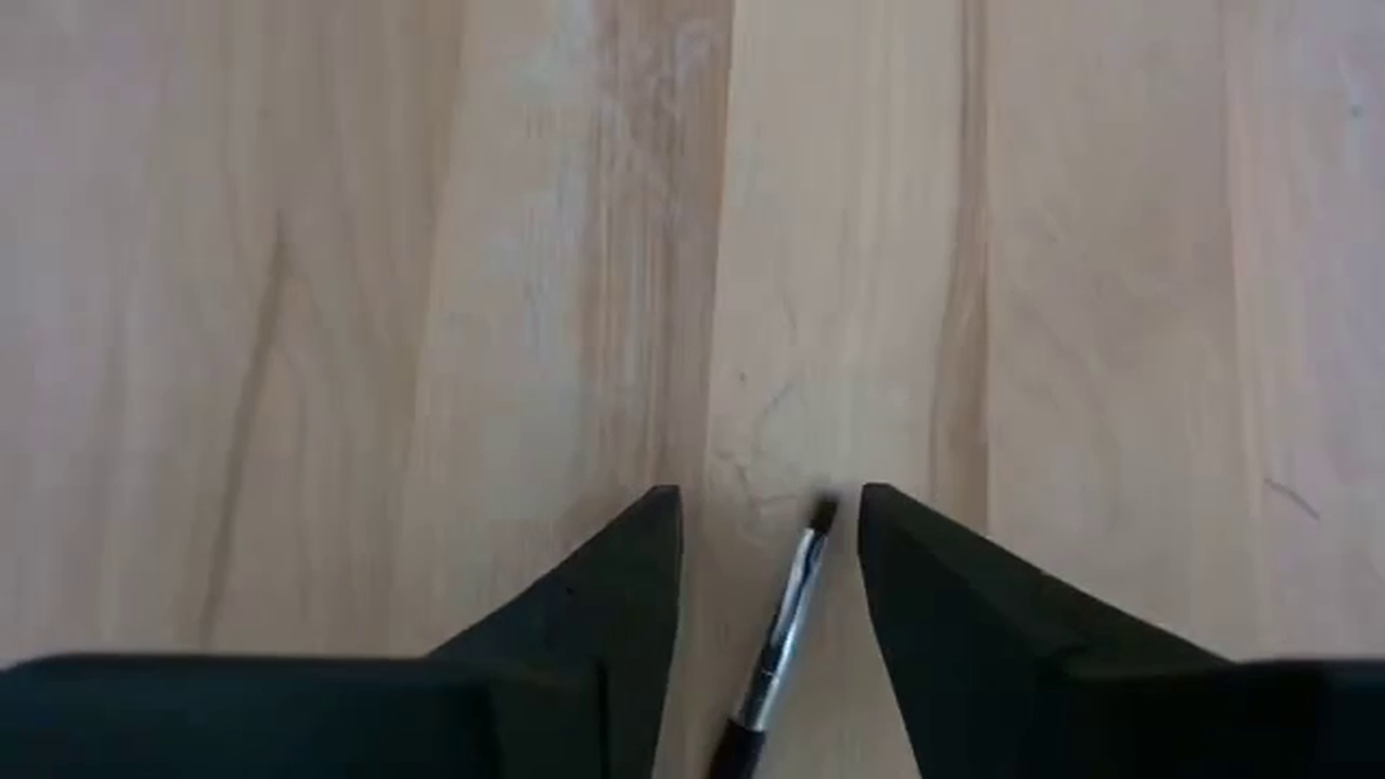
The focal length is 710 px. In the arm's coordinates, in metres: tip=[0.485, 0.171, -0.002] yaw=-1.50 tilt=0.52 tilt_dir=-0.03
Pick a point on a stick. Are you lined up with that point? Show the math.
Stick: pixel (784, 628)
Where the gripper would land: (769, 510)
Gap right in the image ≈ 0.001 m
Gap up in the image ≈ -0.017 m
Image right, in the arm's axes = (cos(yaw), sin(yaw)) = (cos(-1.50), sin(-1.50)) = (0.071, -0.997)
Image up, in the arm's axes = (-sin(yaw), cos(yaw)) = (0.997, 0.071)
Move = gap right × image right + gap up × image up = 0.001 × (0.071, -0.997) + (-0.017) × (0.997, 0.071) = (-0.017, -0.002) m
Target = tip + move = (0.485, 0.171) + (-0.017, -0.002) = (0.468, 0.169) m
Distance to move = √((-0.017)² + (-0.002)²) = 0.017 m
Lined up (within 0.02 m)? 0.017 < 0.02, so yes
